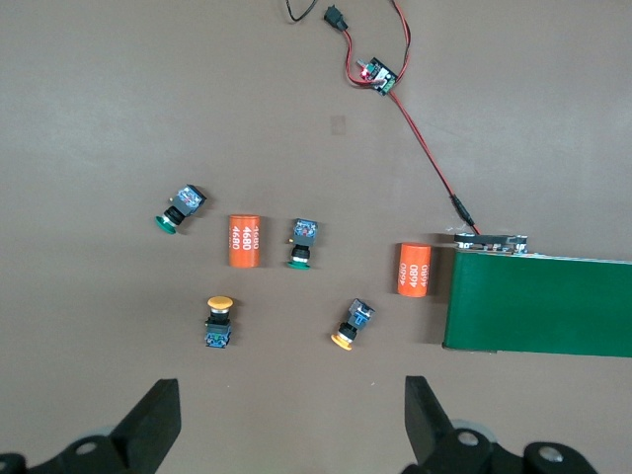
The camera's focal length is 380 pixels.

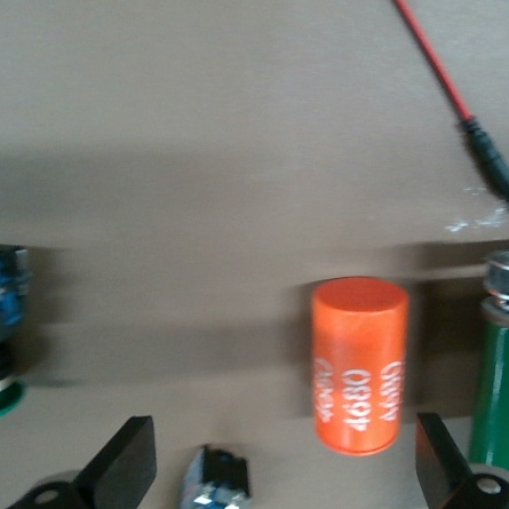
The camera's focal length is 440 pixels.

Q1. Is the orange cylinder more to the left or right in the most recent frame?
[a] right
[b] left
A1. a

